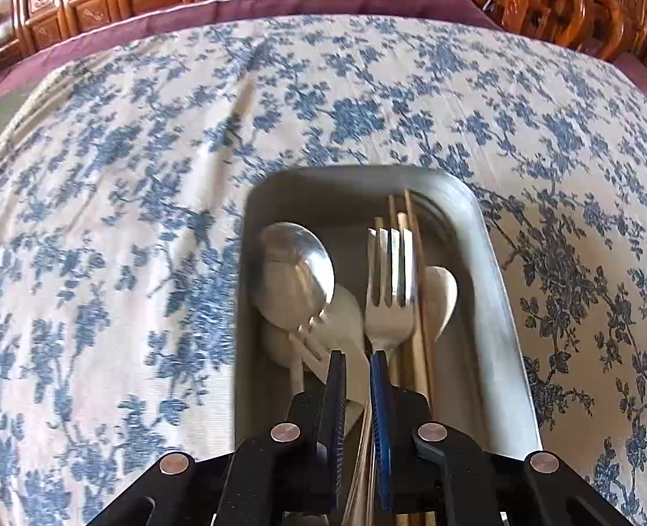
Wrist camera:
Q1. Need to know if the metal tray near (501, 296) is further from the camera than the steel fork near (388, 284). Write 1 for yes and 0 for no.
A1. 0

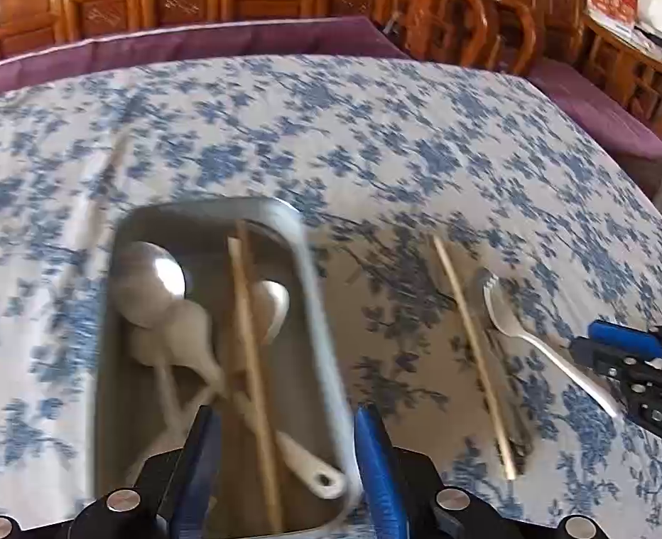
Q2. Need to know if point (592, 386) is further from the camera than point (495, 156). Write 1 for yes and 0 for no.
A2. 0

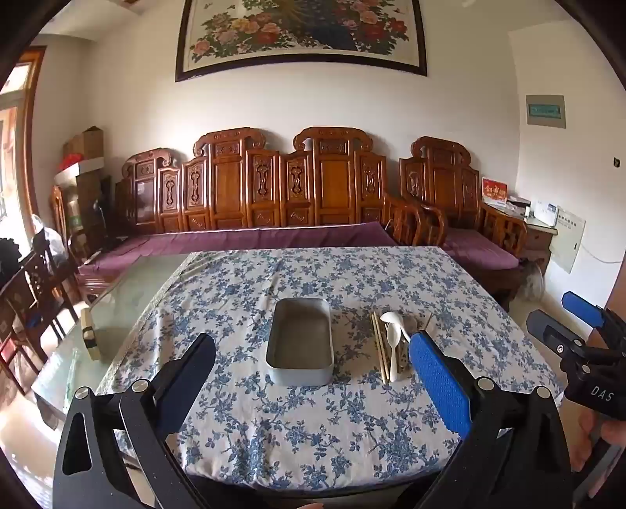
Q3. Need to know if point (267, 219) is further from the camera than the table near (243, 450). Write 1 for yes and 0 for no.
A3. 1

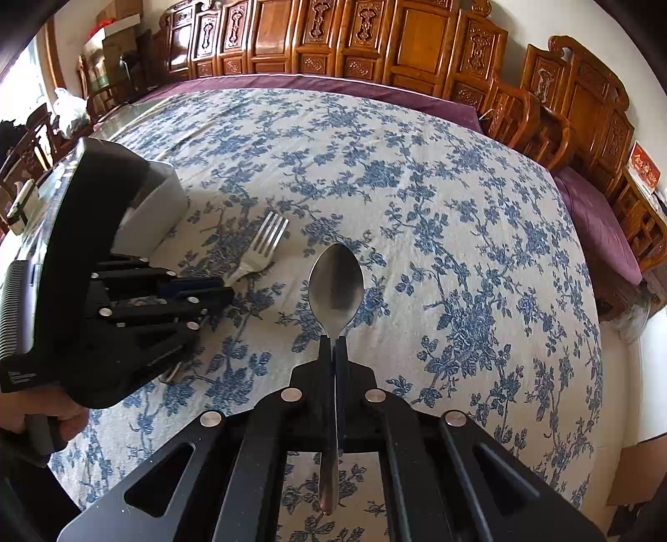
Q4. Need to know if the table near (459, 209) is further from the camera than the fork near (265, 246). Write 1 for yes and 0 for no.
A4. 1

